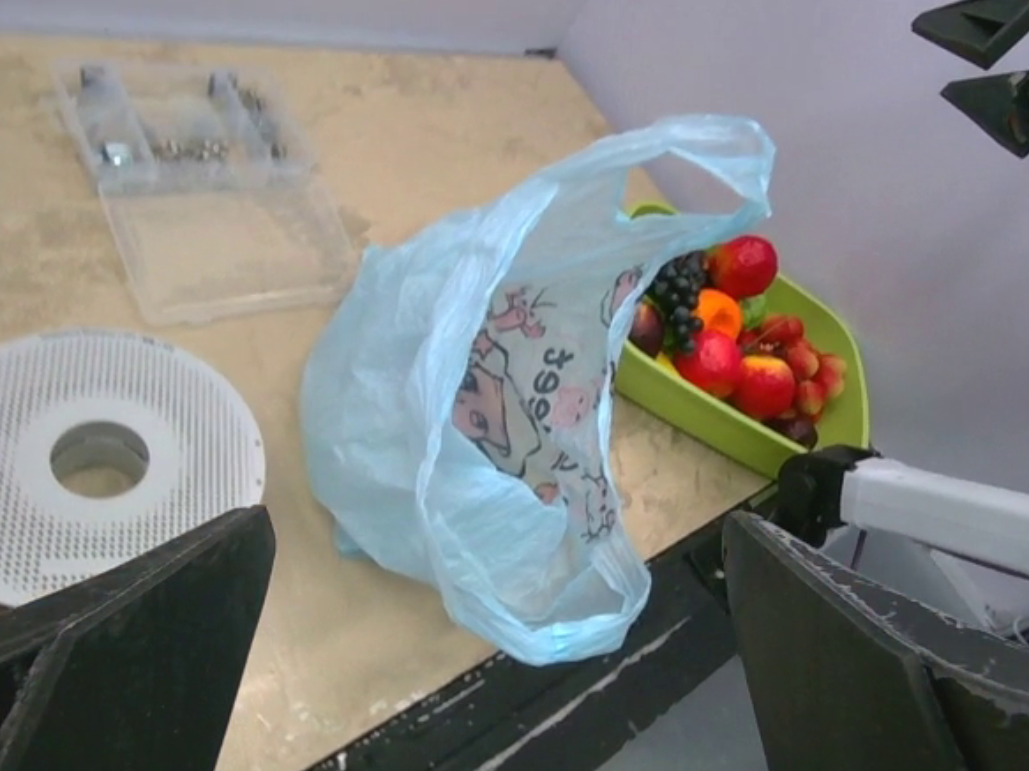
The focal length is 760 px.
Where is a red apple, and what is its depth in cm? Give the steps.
Pixel: (708, 366)
Edge pixels: (690, 346), (740, 379)
Apparent size = sqrt((740 - 690)^2 + (379 - 346)^2) = 60 px
Physical size: about 6.9 cm
Distance = focal length * physical size / apparent size = 760 * 6.9 / 60 = 87.4 cm
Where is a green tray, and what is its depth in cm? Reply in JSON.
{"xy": [652, 383], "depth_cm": 78.2}
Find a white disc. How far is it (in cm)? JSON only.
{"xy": [75, 406], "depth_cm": 47.9}
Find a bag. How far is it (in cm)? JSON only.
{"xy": [479, 498], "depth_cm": 51.1}
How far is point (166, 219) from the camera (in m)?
0.668
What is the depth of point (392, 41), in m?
0.985
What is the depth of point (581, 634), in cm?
43.9
